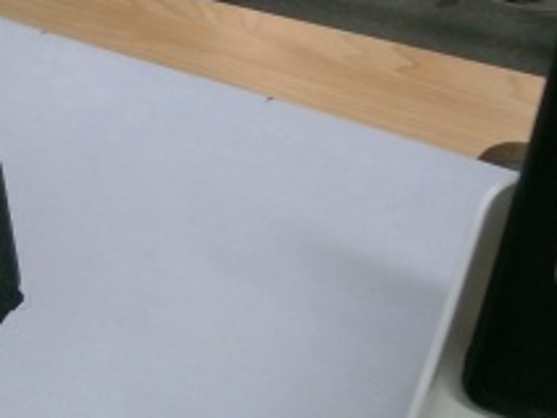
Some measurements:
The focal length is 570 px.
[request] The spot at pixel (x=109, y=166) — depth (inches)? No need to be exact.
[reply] ~13 in.
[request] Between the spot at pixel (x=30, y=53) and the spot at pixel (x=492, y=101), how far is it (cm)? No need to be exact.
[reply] ~33 cm.
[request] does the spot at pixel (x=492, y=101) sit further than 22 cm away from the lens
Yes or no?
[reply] Yes.
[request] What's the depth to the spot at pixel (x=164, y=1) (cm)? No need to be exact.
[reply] ~47 cm.
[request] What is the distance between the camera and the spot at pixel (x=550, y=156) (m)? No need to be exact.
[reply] ~0.18 m.
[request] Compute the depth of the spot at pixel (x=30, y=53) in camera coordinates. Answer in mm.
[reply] ~415 mm.
